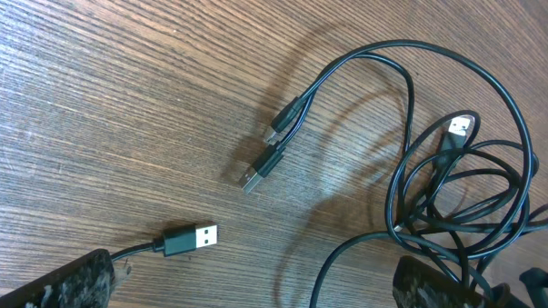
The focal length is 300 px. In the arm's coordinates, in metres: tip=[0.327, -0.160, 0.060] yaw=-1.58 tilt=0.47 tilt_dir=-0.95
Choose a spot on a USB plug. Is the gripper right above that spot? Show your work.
USB plug: at (190, 238)
Spot straight below the gripper: (204, 202)
Error right in the image ≈ -0.010 m
Error up in the image ≈ -0.017 m
Image right, in the arm's axes = (cos(yaw), sin(yaw)) = (cos(-1.58), sin(-1.58)) = (-0.009, -1.000)
Image up, in the arm's axes = (-sin(yaw), cos(yaw)) = (1.000, -0.009)
Move = error right × image right + error up × image up = -0.010 × (-0.009, -1.000) + (-0.017) × (1.000, -0.009) = (-0.017, 0.010) m
Goal = tip + move = (0.327, -0.160) + (-0.017, 0.010) = (0.310, -0.150) m
Length of the move = √((-0.017)² + 0.010²) = 0.01972 m
Lined up (within 0.02 m)? 0.01972 < 0.02, so yes
